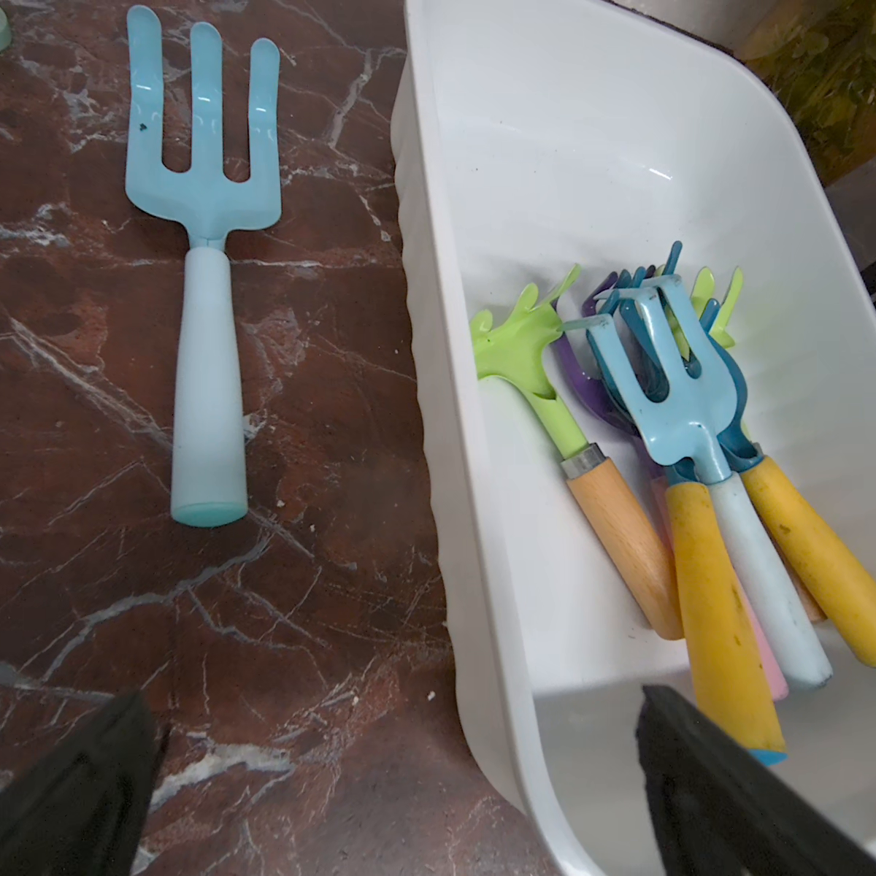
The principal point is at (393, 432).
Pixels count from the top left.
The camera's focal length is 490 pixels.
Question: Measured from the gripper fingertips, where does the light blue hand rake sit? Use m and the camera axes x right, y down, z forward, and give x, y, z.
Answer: (-0.084, -0.147, 0.118)

